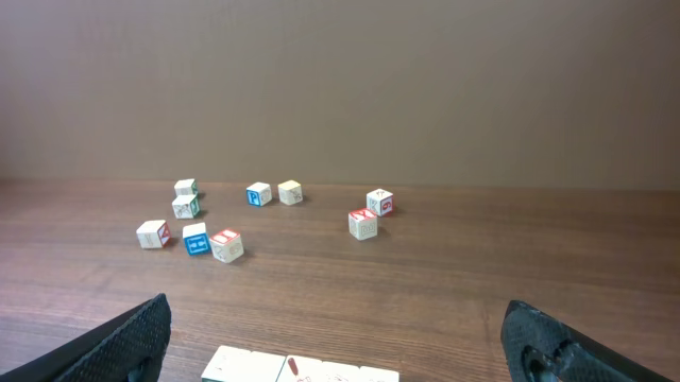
<question>If someone looked at this image through the back of the sheet, on which side of the blue-marked cube seen at (x=194, y=232) would they see the pale block seen at (x=362, y=216), left or right?</question>
<answer>left</answer>
<question>After rotating the image 180 degrees, does the wooden cube seen at (x=152, y=231) appear to the left of the pale block seen at (x=362, y=216)?</question>
<answer>no</answer>
<question>From which side should air be blown at the wooden cube seen at (x=152, y=231) to move it away from the photo's middle, right or left?</question>
<answer>right</answer>
